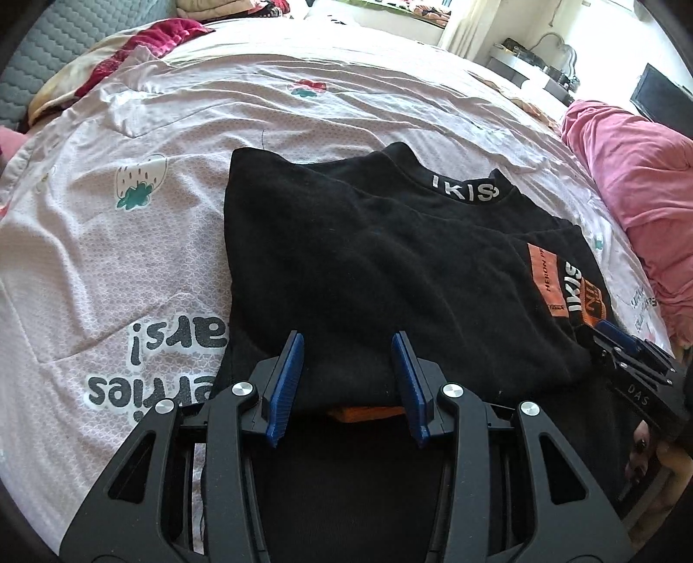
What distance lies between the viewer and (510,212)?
23.9cm

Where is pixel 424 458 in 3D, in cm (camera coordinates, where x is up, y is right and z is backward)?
(-8.8, 3.7, -10.2)

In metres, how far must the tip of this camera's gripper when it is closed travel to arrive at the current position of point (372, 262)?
0.045

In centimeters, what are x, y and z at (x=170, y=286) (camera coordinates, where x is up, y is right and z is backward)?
(-0.6, -10.1, -12.9)

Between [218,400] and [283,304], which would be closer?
[218,400]

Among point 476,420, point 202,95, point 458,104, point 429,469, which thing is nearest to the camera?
point 476,420

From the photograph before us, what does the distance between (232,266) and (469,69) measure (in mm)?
1343

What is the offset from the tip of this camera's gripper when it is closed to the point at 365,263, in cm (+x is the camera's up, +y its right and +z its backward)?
(4.1, 1.0, -0.6)

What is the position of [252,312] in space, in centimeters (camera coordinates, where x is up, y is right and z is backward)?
(-1.7, -4.3, -11.8)

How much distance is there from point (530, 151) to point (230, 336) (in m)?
0.556

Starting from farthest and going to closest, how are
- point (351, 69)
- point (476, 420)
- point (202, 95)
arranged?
1. point (351, 69)
2. point (202, 95)
3. point (476, 420)

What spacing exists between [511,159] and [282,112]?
1.101 feet

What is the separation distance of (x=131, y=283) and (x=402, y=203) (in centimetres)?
19.3

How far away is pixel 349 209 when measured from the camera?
0.518 ft

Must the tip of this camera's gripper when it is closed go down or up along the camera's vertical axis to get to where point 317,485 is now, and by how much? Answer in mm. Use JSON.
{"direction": "down", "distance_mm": 52}

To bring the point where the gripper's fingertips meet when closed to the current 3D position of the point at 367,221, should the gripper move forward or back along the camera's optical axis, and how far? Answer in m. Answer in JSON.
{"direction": "forward", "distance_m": 0.030}

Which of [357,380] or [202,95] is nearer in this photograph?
[357,380]

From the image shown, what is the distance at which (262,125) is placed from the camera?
0.226 meters

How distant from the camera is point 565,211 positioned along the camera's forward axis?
0.286 metres

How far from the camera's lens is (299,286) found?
125 mm

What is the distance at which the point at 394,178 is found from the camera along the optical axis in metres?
0.211

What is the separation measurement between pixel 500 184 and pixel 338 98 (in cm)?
23.9

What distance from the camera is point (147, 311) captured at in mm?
120

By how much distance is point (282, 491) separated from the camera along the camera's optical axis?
0.080 m

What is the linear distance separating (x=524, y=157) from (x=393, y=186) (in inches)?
12.89

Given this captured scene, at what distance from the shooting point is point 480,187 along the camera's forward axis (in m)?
0.235

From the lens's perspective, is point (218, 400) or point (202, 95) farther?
point (202, 95)
